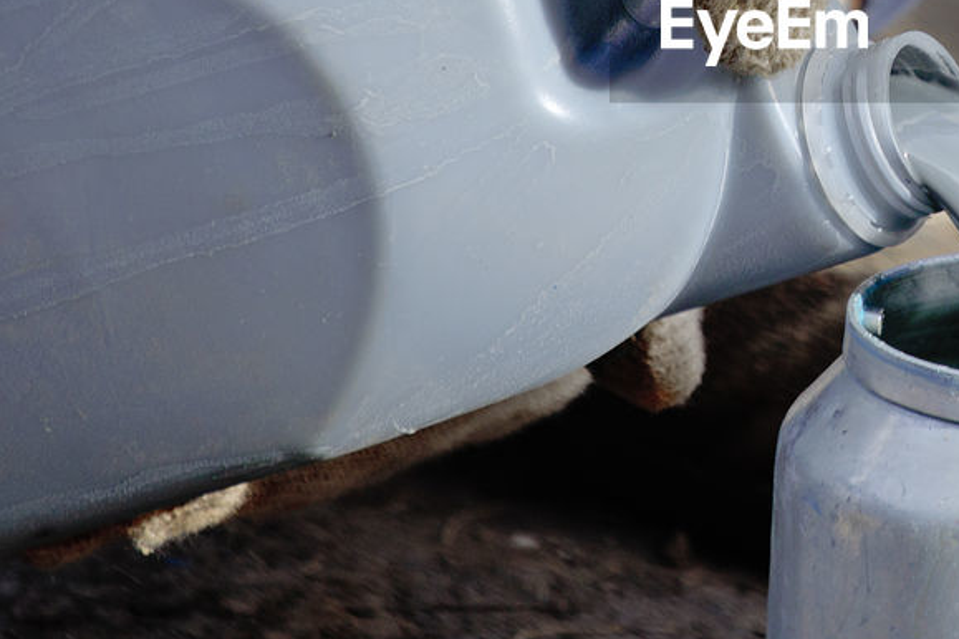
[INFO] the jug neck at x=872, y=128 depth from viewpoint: 621 mm
